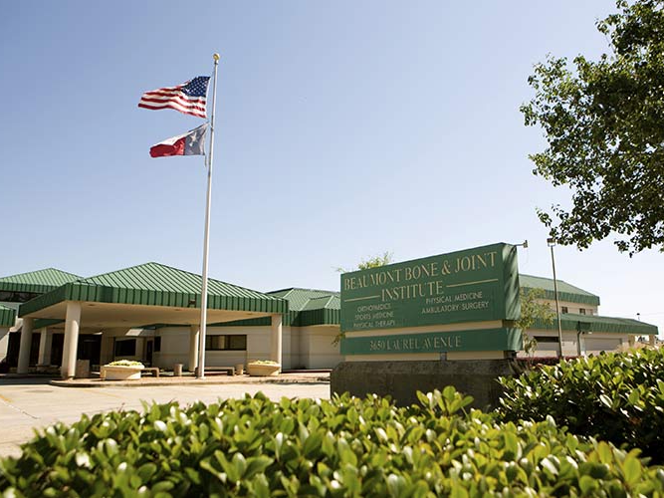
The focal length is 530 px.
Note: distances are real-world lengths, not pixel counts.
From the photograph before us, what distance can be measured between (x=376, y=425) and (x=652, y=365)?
346 centimetres

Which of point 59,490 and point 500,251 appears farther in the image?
point 500,251

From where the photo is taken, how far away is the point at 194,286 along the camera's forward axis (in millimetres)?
26868

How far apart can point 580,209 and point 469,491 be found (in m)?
15.1

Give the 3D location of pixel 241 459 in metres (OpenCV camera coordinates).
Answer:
(-0.37, 0.86, 2.16)

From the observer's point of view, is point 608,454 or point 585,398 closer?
point 608,454

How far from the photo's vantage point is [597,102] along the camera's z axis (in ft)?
42.7

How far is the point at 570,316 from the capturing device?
50727mm

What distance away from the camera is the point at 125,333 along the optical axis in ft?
155

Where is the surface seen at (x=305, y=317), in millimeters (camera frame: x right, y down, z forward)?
(-2117, 5441, 42160)

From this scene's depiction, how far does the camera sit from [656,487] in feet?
6.96

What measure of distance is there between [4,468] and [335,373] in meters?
9.64

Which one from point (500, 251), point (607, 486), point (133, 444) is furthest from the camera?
point (500, 251)

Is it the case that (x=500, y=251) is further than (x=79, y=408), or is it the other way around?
(x=79, y=408)

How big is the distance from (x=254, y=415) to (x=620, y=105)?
42.5 ft

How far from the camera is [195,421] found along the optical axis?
9.65ft

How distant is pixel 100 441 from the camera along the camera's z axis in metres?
2.64

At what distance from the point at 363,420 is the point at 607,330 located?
59.8 metres

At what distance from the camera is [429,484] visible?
6.74 feet

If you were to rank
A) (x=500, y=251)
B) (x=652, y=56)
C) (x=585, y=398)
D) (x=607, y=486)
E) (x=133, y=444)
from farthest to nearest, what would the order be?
(x=652, y=56), (x=500, y=251), (x=585, y=398), (x=133, y=444), (x=607, y=486)

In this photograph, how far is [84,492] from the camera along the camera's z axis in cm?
210

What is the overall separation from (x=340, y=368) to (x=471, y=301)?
3.64m

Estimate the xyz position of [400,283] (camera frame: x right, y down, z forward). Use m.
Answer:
(1.39, 0.69, 10.59)
